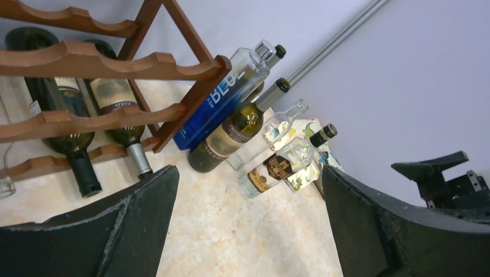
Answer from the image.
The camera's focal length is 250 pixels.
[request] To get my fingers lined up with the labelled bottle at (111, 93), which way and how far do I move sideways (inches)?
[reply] 10.0 in to the left
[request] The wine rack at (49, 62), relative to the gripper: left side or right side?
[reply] Left
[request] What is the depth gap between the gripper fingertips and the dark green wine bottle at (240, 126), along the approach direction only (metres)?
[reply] 0.251 m
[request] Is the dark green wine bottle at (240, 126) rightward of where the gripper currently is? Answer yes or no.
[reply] No
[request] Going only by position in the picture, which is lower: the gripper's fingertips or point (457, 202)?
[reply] Point (457, 202)
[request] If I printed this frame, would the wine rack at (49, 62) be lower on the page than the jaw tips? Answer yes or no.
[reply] No
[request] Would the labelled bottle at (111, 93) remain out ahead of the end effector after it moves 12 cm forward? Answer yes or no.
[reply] Yes
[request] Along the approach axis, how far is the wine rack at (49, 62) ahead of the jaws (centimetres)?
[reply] 11.3 cm
